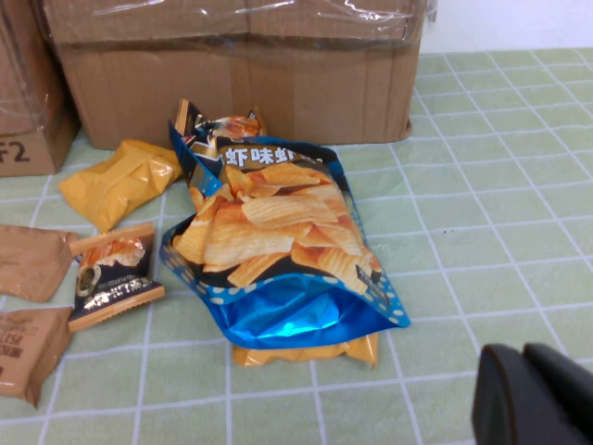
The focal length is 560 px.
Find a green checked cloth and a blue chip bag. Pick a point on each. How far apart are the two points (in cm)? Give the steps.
Green checked cloth: pixel (476, 206), depth ≈ 43.2 cm
Blue chip bag: pixel (272, 252), depth ≈ 28.9 cm
Offset across the image ≈ 15.4 cm
Depth offset = 43.2 - 28.9 = 14.3 cm
Straight-line distance = √(offset across the image² + depth offset²) = √(15.4² + 14.3²) = 21.0 cm
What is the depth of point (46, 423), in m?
0.30
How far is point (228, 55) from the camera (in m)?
0.43
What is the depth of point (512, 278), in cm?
37.7
